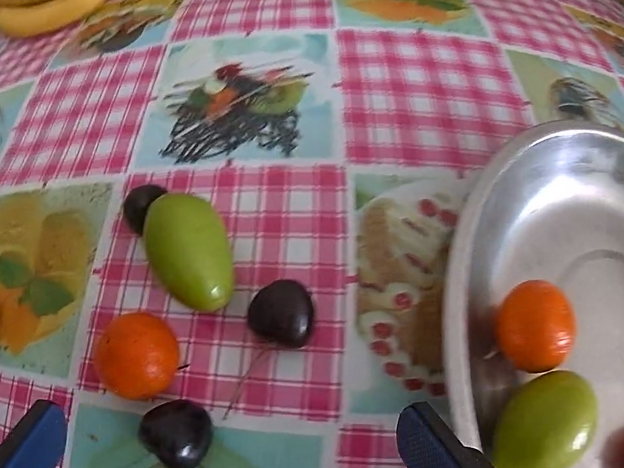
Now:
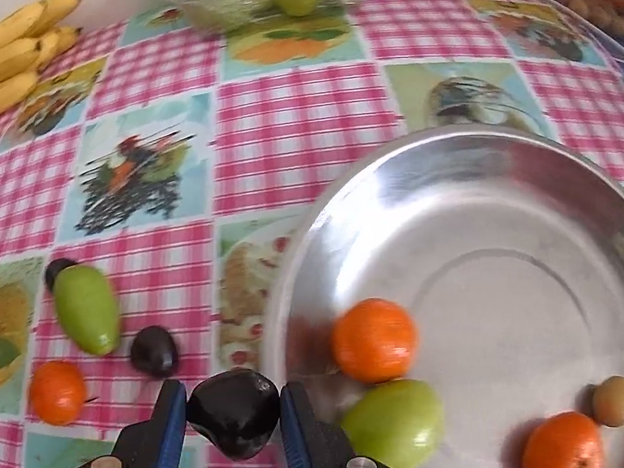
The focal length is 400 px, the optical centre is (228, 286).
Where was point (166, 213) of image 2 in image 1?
[285, 151]
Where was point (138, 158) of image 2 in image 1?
[242, 87]
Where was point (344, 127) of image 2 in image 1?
[476, 100]
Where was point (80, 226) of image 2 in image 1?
[166, 152]
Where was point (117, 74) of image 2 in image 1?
[206, 1]
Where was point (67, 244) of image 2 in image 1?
[148, 170]
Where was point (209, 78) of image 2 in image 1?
[324, 20]
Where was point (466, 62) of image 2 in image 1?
[577, 65]
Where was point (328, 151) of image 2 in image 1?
[463, 120]
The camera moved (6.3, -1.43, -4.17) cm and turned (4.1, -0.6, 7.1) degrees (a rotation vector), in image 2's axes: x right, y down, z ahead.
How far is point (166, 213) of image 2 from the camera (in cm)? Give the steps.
In image 1: (285, 151)
Lens distortion: too large to triangulate
Estimated depth ≈ 24.8 cm
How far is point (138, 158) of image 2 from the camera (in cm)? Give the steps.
In image 1: (242, 87)
Lens distortion: too large to triangulate
Estimated depth ≈ 27.8 cm
